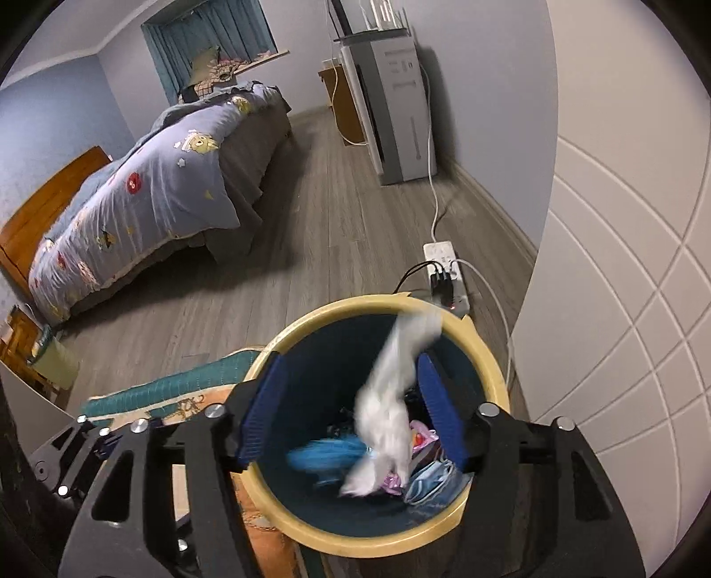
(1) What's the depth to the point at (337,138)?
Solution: ~64.2 inches
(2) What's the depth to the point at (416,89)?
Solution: ~28.3 inches
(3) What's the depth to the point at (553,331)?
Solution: ~11.1 inches
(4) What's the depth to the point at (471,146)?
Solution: ~26.8 inches
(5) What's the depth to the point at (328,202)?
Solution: ~40.1 inches
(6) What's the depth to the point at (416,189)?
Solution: ~36.5 inches
